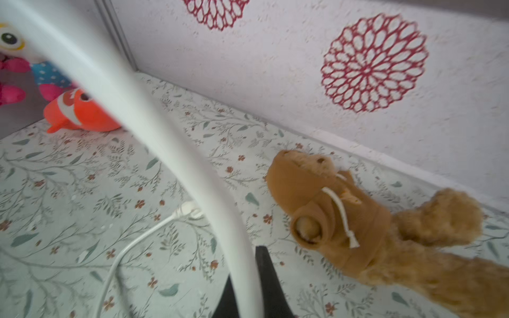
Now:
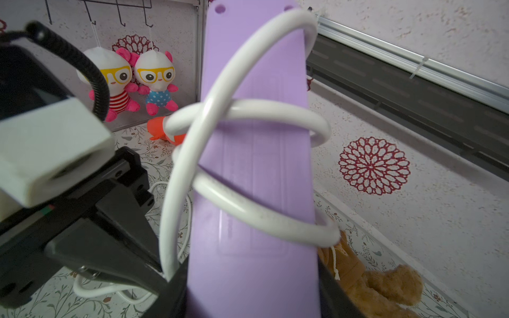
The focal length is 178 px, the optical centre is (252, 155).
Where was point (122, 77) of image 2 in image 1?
out of view
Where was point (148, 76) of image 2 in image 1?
[6, 38]
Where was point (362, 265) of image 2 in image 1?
[385, 208]
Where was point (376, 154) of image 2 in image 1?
[372, 46]
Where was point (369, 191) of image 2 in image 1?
[370, 108]
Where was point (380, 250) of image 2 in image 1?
[398, 180]
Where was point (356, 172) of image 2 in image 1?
[348, 87]
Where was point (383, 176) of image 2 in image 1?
[387, 78]
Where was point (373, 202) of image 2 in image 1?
[378, 121]
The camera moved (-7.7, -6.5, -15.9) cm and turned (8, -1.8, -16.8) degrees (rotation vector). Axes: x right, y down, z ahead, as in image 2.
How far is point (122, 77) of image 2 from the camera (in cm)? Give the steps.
Same point in image 1: out of view, so can't triangulate
Depth ≈ 51.9 cm
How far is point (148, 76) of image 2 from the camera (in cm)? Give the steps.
Same point in image 1: (6, 38)
Lens distortion: small, but non-square pixels can throw off triangulation
Depth ≈ 56.8 cm
